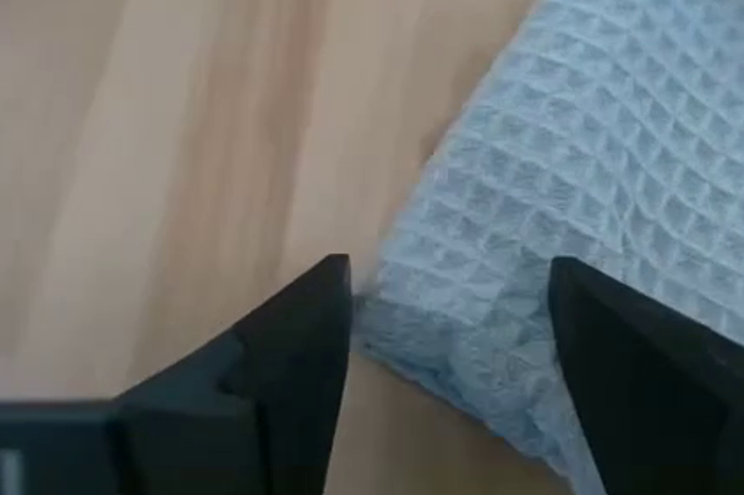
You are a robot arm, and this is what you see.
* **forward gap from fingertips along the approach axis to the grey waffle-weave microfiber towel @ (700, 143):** 0.03 m
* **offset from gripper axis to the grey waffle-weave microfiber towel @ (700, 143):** right by 0.06 m, up by 0.02 m
